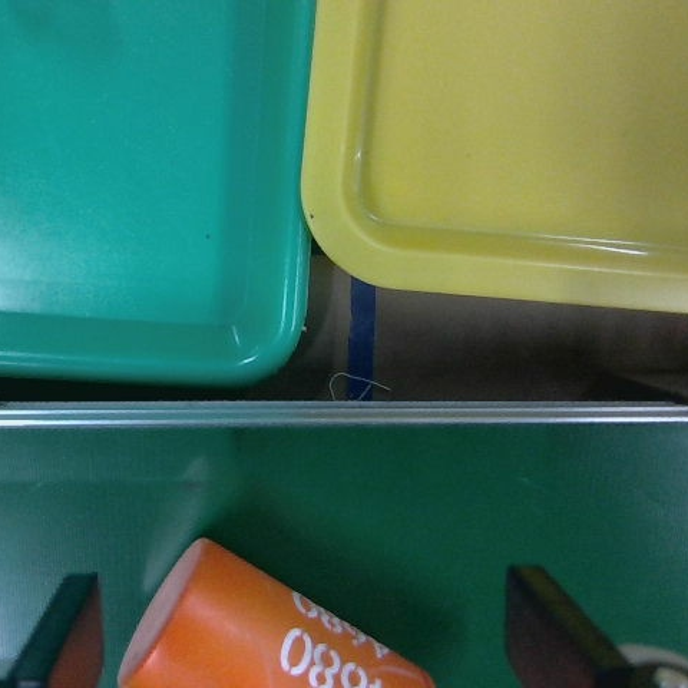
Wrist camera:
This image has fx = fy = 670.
How much must you move, and which ways, to put your fingers on the plain orange cylinder seen at <222, 627>?
Estimate: 1.9 cm to the left, 1.8 cm down and 1.4 cm forward.

